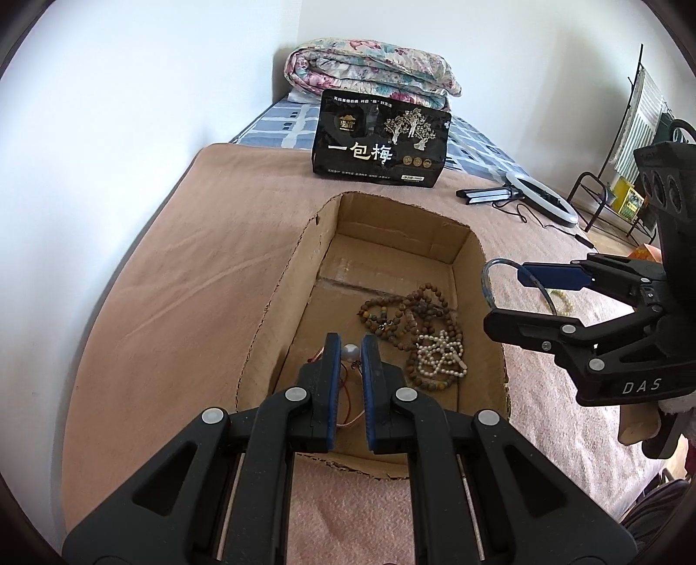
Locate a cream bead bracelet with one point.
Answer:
(566,304)

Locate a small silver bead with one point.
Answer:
[350, 350]

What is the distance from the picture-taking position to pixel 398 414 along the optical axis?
70 millimetres

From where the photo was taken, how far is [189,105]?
0.342 meters

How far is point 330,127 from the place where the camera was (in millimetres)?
375

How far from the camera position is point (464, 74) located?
3.770 ft

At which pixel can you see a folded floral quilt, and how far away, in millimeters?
[370,70], 832 millimeters

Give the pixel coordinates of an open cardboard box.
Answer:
(279,278)

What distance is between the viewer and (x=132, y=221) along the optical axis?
0.269 m

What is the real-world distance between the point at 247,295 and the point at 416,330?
164 millimetres

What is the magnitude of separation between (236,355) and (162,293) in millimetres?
112

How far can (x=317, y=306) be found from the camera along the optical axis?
25.1 cm

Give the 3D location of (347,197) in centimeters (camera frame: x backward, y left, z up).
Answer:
(-29.2, 0.2, 8.7)

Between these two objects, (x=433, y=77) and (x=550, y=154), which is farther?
(x=550, y=154)

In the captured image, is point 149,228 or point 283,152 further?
point 283,152

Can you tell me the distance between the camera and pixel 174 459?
4.4 cm

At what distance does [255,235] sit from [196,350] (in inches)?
6.23

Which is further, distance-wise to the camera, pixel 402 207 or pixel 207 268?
pixel 402 207

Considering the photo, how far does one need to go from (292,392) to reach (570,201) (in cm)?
229.7

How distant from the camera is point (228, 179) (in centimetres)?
39.3

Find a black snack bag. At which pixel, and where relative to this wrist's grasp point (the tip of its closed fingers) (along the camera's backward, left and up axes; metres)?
[381, 144], offset (-0.275, -0.053, 0.251)

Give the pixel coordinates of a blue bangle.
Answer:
(486, 279)

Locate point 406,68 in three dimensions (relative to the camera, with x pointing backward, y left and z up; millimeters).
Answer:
(-803, -222, 802)
